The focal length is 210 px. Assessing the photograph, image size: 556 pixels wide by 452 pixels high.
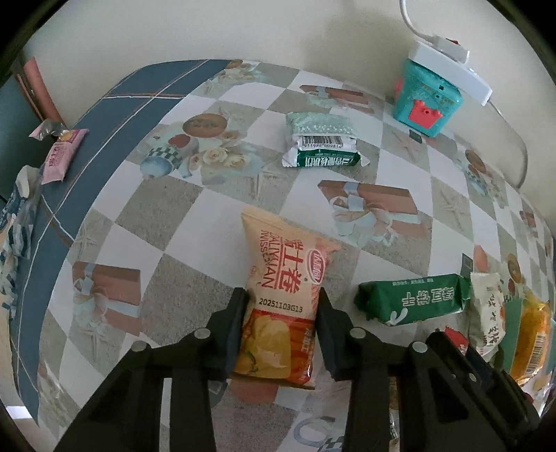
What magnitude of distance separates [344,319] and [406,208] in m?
0.13

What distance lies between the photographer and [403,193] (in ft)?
0.57

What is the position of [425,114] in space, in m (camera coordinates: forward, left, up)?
(0.187, -0.188, 0.158)

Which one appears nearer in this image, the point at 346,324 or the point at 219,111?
the point at 346,324

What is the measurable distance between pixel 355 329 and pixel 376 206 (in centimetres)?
12.0

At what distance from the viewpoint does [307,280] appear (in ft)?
0.34

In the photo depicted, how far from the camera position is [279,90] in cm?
22.9

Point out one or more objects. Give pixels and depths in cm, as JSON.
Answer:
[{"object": "peach-and-orange plastic Swiss-roll packet", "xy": [281, 295], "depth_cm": 9.8}, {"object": "checkered-cloth table", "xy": [194, 222], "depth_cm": 15.4}]

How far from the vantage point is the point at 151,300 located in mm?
130

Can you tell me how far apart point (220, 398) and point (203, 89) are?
1.113 ft

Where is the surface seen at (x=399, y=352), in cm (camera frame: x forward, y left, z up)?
(6.7, -4.9, -4.6)

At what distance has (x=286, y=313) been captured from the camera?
95 mm

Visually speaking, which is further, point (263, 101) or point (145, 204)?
point (263, 101)

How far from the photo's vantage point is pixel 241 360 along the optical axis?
88 mm

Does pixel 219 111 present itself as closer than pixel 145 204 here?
No

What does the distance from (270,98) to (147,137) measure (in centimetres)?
15.3

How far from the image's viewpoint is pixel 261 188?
167mm

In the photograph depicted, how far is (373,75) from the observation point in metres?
0.23
